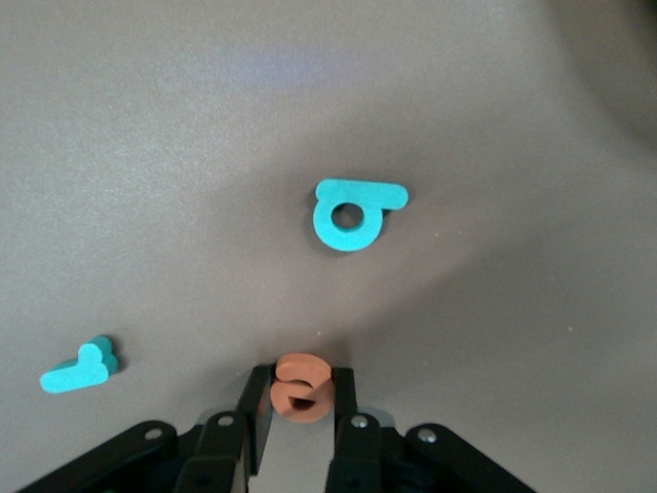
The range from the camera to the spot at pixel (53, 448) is 6.4 in.
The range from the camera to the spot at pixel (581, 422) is 6.5 in.
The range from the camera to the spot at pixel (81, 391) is 6.2 in.
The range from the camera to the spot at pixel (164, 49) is 5.3 in.
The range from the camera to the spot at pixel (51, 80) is 5.3 in.
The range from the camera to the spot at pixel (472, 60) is 5.4 in.
